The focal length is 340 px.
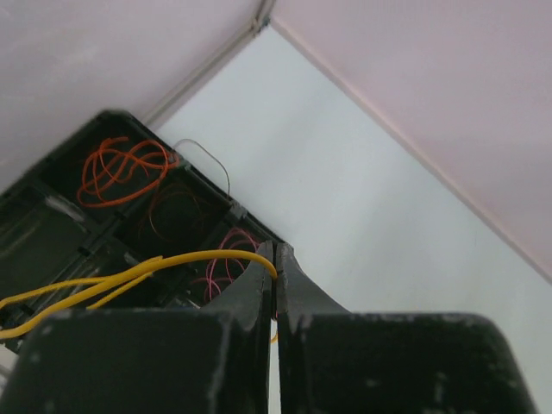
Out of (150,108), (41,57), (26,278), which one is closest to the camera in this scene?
(41,57)

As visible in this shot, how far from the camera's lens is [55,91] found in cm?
37.1

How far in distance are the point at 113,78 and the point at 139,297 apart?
299mm

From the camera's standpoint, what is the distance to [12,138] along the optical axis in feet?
1.204

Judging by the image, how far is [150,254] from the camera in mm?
530

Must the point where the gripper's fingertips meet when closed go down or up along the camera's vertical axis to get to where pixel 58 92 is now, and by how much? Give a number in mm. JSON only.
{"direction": "up", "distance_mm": 150}

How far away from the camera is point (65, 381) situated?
0.100 ft

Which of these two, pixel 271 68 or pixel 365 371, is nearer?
pixel 365 371

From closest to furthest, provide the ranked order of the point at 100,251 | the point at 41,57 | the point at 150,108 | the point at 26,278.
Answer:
1. the point at 41,57
2. the point at 100,251
3. the point at 26,278
4. the point at 150,108

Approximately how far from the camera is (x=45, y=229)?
1.615 feet

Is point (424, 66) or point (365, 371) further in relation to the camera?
point (424, 66)

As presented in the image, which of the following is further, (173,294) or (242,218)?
(242,218)

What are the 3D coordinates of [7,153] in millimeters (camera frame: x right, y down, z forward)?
(-307, -63, 378)

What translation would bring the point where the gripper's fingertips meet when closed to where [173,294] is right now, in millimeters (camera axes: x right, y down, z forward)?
(-142, 98, 310)

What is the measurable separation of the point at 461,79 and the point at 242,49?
1.392 ft

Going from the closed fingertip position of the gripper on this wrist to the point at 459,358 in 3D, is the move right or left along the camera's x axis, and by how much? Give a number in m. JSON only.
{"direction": "right", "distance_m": 0.019}

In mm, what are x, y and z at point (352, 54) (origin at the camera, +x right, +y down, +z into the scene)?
(154, -325, 703)

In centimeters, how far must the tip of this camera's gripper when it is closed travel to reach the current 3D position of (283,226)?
47.9

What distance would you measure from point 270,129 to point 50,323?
65.3 cm

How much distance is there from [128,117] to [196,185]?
150mm

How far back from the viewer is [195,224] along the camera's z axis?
0.570 metres

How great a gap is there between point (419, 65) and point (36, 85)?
616 millimetres

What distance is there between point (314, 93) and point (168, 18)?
0.348 m

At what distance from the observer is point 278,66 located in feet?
2.320

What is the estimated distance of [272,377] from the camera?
9.2cm

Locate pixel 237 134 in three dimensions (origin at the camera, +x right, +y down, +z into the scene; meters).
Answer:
(-0.078, -0.141, 0.637)

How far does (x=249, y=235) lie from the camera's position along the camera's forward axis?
59.3 cm
